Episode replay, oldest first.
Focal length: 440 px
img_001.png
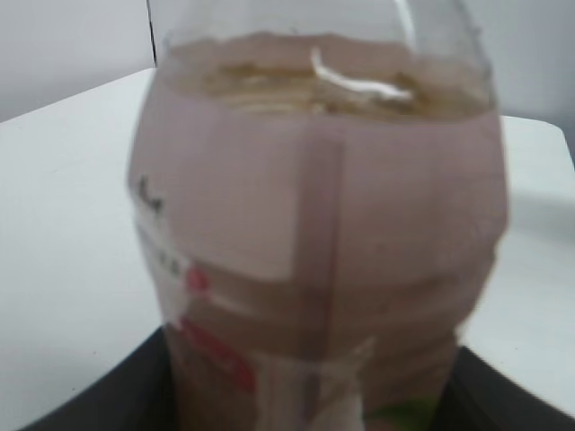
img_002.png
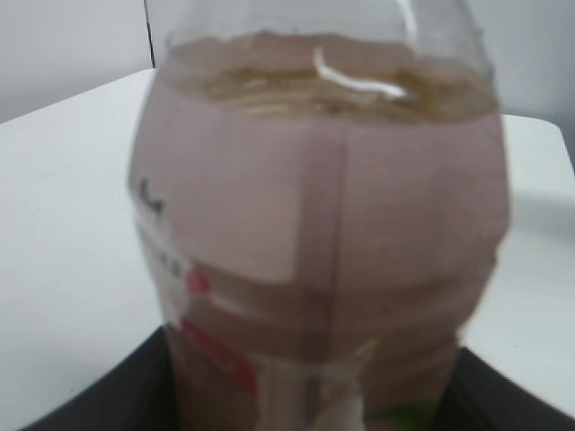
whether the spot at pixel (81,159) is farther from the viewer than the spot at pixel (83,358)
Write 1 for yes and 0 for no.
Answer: 1
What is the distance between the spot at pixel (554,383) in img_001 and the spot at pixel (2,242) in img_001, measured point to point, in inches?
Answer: 12.3
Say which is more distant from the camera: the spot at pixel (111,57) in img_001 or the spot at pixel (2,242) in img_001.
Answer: spot at pixel (111,57) in img_001
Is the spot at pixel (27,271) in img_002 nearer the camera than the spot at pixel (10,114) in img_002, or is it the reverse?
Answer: spot at pixel (27,271) in img_002
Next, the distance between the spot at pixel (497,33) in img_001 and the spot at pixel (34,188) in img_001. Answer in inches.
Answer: 17.5
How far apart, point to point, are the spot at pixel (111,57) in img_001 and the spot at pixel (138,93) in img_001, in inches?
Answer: 3.3
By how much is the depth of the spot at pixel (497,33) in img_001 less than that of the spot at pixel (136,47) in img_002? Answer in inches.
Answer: 5.2
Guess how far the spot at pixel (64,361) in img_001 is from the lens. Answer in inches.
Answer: 8.1
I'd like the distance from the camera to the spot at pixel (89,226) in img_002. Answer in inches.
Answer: 11.7
